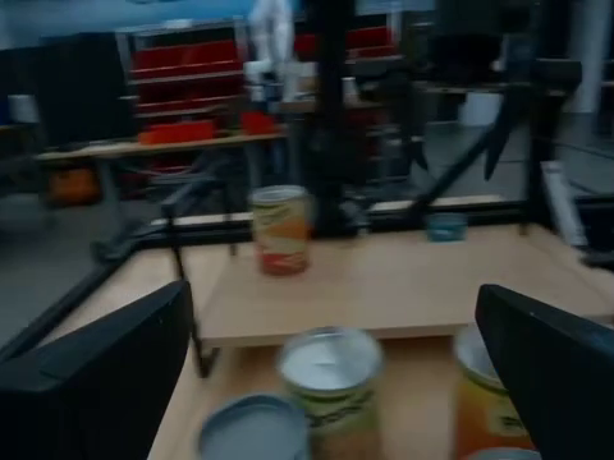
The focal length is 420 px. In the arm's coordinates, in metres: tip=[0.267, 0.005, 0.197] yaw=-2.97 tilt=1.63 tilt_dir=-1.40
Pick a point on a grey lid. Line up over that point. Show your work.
Grey lid: pixel (255, 429)
Going straight down, the gripper lands: below the picture
Gap right in the picture: about -0.051 m
Gap up in the picture: about 0.099 m
Picture right, in the arm's axes = (cos(yaw), sin(yaw)) = (cos(-2.97), sin(-2.97)) = (-0.985, -0.171)
Picture up, in the arm's axes = (-sin(yaw), cos(yaw)) = (0.171, -0.985)
Move = gap right * picture right + gap up * picture up = -0.051 * (-0.985, -0.171) + 0.099 * (0.171, -0.985) = (0.067, -0.089) m
Goal = tip + move = (0.267, 0.005) + (0.067, -0.089) = (0.334, -0.084) m
Length of the move = sqrt(0.067^2 + (-0.089)^2) = 0.111 m
Lined up to begin with (within 0.02 m)? 0.111 >= 0.02, so no
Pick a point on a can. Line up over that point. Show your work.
Can: pixel (328, 364)
Going straight down, the gripper lands: below the picture
Gap right in the picture: about -0.006 m
Gap up in the picture: about 0.132 m
Picture right, in the arm's axes = (cos(yaw), sin(yaw)) = (cos(-2.97), sin(-2.97)) = (-0.985, -0.171)
Picture up, in the arm's axes = (-sin(yaw), cos(yaw)) = (0.171, -0.985)
Move = gap right * picture right + gap up * picture up = -0.006 * (-0.985, -0.171) + 0.132 * (0.171, -0.985) = (0.028, -0.129) m
Goal = tip + move = (0.267, 0.005) + (0.028, -0.129) = (0.295, -0.124) m
Length of the move = sqrt(0.028^2 + (-0.129)^2) = 0.132 m
Lined up to begin with (within 0.02 m)? 0.132 >= 0.02, so no
